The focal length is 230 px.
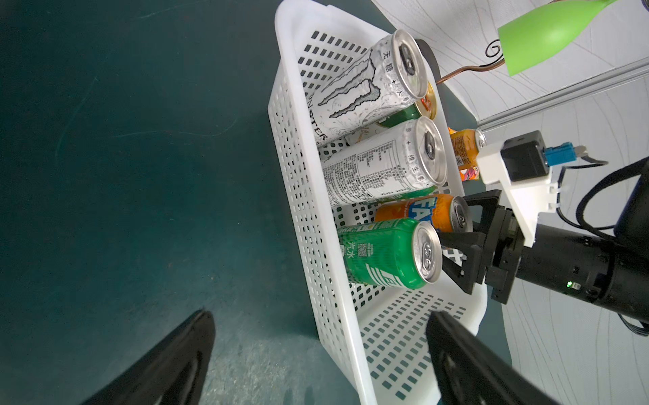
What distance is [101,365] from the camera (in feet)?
0.500

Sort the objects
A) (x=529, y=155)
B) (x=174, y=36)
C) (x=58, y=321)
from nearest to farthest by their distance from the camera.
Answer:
(x=58, y=321)
(x=529, y=155)
(x=174, y=36)

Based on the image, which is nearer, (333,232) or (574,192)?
(333,232)

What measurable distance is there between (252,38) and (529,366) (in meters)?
0.954

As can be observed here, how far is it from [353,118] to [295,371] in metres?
0.245

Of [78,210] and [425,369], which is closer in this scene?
[78,210]

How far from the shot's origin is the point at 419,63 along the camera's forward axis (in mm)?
195

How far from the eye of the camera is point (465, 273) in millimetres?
237

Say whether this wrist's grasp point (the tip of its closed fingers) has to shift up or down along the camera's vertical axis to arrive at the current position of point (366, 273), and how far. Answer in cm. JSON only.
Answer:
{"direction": "down", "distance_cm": 2.4}

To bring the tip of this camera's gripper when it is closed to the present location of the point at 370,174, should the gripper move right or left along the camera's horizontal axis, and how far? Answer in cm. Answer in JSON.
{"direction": "right", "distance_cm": 4.3}

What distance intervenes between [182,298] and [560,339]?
0.871m

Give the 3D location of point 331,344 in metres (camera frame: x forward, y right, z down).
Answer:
(0.222, 0.010, 0.137)

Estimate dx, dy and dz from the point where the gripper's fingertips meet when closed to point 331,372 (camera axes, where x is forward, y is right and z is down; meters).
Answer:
(0.164, 0.011, 0.140)

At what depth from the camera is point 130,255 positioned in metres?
0.170

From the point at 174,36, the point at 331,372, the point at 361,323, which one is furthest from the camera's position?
the point at 361,323

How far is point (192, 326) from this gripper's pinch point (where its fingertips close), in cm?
4.9

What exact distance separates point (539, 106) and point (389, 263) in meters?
0.855

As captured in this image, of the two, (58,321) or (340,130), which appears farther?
(340,130)

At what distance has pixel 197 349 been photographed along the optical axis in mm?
85

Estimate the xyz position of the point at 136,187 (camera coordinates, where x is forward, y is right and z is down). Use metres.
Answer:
(0.179, -0.146, -0.006)

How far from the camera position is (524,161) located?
0.187 m

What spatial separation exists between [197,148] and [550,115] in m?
0.966

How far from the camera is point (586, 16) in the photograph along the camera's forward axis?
1.067 feet

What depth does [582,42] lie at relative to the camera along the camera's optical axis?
0.538 metres

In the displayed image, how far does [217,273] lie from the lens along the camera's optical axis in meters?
0.205

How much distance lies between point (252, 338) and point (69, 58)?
0.256 meters

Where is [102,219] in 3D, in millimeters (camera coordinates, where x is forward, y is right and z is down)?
(164, -158, 16)
